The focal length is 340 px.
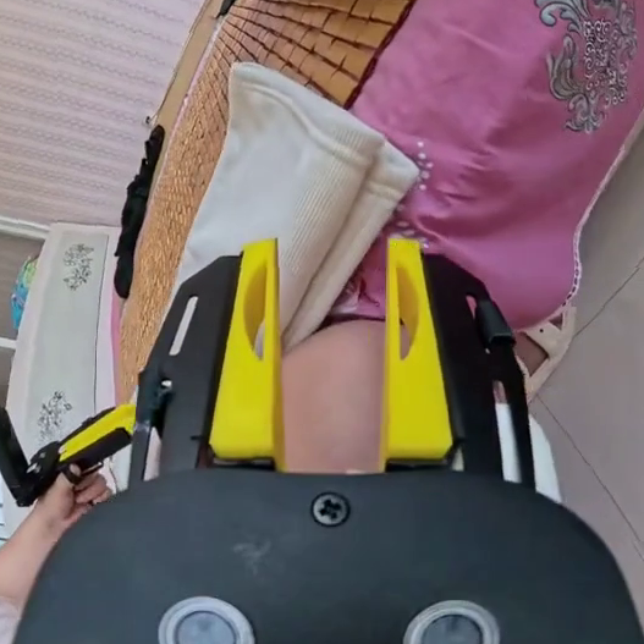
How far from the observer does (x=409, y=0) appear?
0.18 m

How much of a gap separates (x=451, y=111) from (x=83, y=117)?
226.1 centimetres

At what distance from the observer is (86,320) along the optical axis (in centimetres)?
163.2

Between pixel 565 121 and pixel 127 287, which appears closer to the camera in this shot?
pixel 565 121

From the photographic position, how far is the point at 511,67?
158 mm

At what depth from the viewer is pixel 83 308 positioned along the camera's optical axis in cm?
166.3

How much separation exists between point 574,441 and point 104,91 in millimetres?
2538

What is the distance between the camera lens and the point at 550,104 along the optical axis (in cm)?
17.7

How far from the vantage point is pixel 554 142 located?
0.20m

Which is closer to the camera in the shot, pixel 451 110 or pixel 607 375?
pixel 451 110

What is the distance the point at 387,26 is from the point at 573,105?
168mm

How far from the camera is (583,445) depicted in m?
0.54

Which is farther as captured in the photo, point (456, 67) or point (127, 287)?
point (127, 287)

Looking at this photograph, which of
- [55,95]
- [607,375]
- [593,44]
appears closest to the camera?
[593,44]

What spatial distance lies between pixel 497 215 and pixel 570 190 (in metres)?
0.11

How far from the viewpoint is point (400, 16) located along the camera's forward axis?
7.42 inches

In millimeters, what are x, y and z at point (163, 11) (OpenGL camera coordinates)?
(-946, 1667, -1243)

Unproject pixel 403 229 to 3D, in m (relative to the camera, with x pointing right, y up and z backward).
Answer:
(0.060, 0.066, -0.234)

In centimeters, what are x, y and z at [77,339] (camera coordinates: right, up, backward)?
(-128.2, -15.6, -155.6)

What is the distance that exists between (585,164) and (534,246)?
10.1cm

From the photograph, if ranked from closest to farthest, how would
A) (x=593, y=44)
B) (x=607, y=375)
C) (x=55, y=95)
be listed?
(x=593, y=44), (x=607, y=375), (x=55, y=95)

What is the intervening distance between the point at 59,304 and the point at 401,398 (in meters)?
2.11

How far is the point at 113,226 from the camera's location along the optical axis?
2.08 meters
